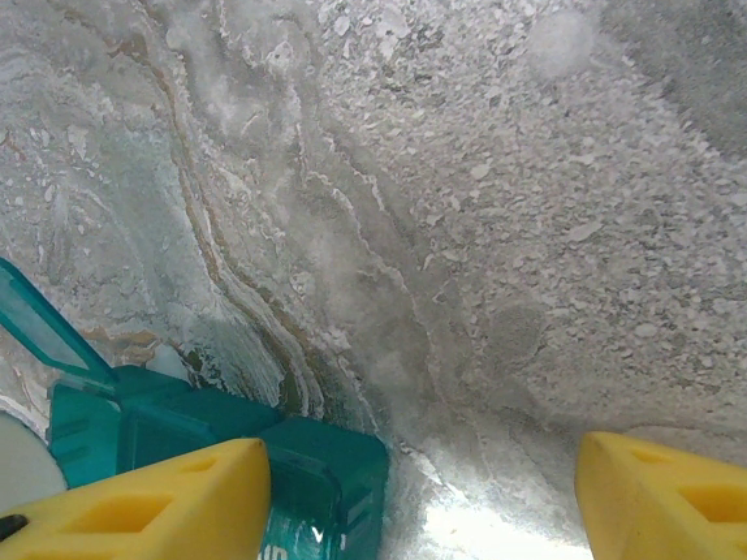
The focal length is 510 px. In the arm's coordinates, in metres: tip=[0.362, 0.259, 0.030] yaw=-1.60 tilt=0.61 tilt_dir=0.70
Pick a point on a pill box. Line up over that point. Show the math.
Pill box: at (314, 489)
Going straight down, the gripper lands at: (450, 438)
Error right in the image: about -0.018 m
Error up in the image: about -0.005 m
Image right, in the arm's axes = (cos(yaw), sin(yaw)) = (cos(-1.60), sin(-1.60)) = (-0.029, -1.000)
Image up, in the arm's axes = (-sin(yaw), cos(yaw)) = (1.000, -0.029)
Move = error right * image right + error up * image up = -0.018 * (-0.029, -1.000) + (-0.005) * (1.000, -0.029) = (-0.004, 0.018) m
New position = tip + move = (0.362, 0.259) + (-0.004, 0.018) = (0.358, 0.277) m
Length of the move = sqrt((-0.004)^2 + 0.018^2) = 0.018 m
Lined up already (within 0.02 m)? 0.018 < 0.02, so yes
